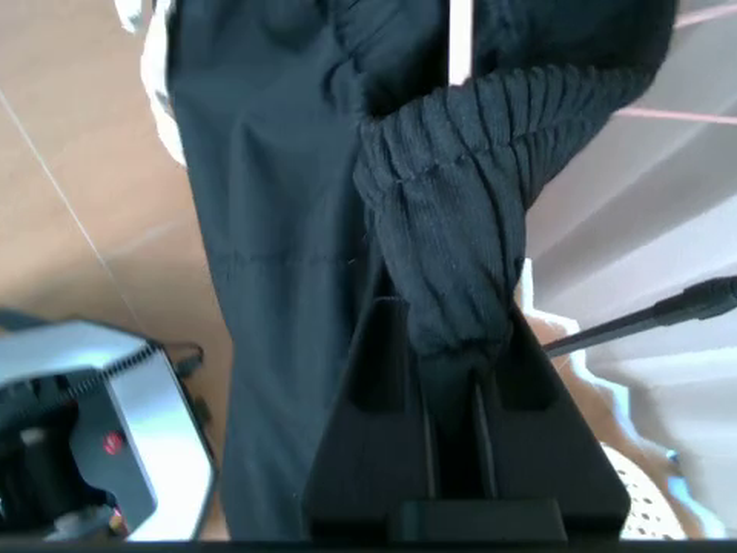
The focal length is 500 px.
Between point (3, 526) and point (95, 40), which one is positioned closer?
point (3, 526)

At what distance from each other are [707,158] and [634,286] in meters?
0.294

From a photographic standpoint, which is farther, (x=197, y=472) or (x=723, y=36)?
(x=197, y=472)

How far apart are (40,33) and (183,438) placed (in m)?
1.073

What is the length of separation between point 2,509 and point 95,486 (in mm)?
128

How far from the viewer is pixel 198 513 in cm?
81.9

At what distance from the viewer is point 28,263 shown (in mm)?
1093

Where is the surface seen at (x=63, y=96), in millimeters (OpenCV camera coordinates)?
(-723, -429, 1205)

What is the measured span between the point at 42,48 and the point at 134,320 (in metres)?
0.715

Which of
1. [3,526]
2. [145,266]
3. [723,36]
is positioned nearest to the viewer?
[723,36]

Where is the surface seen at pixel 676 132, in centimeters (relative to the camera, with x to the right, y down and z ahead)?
(42.8, -20.0, 66.4)

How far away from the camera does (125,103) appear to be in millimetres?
1224

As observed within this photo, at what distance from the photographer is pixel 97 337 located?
845 mm

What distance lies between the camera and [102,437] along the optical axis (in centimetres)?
81.2

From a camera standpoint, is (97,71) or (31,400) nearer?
(31,400)

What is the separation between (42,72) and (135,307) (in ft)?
2.048

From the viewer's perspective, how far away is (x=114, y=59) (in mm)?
1250

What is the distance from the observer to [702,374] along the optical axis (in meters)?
0.850

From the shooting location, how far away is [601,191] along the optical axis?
0.841 meters

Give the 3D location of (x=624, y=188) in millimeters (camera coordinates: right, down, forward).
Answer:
(422, -146, 796)

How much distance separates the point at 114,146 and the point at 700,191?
120.1cm

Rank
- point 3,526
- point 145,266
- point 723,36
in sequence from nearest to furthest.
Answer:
point 723,36
point 3,526
point 145,266

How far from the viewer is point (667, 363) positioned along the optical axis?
908 millimetres
